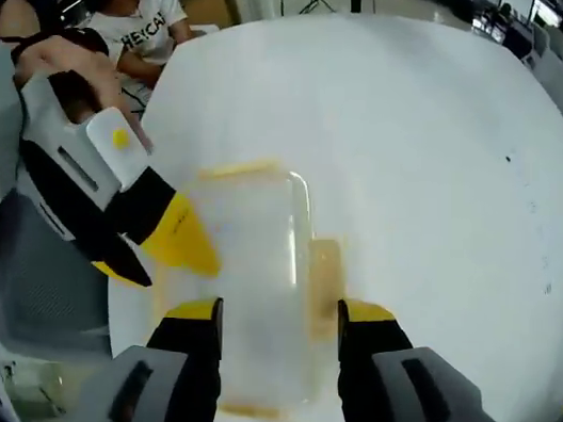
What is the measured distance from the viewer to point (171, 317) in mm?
82

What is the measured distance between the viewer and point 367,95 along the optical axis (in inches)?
10.67

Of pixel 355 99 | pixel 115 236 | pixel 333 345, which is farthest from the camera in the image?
pixel 355 99

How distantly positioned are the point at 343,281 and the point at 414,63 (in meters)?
0.395

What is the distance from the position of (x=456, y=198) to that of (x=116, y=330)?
437 millimetres

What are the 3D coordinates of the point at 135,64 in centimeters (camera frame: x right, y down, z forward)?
(-49.7, -49.9, 53.2)

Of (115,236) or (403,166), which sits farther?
(403,166)

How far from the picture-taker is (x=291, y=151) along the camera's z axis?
250 millimetres

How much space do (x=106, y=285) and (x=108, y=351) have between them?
9.8 centimetres

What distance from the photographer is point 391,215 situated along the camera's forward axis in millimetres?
208

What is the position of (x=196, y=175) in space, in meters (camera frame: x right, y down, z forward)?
(-0.102, -0.043, 0.257)

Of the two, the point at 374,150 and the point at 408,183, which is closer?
the point at 408,183

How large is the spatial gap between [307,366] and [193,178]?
237mm

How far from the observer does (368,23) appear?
0.369 metres

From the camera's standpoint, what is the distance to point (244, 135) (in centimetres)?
26.8

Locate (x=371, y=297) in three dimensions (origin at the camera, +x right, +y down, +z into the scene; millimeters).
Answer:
(82, 79, 183)

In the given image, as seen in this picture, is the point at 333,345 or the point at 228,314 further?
the point at 228,314

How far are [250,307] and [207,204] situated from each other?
0.391 feet

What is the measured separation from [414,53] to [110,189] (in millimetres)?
507

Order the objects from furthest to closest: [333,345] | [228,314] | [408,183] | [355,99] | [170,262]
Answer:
[355,99] > [408,183] > [228,314] > [333,345] > [170,262]

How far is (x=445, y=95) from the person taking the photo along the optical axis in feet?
0.852

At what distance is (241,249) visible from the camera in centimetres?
21.6

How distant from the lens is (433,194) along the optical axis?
20.8cm
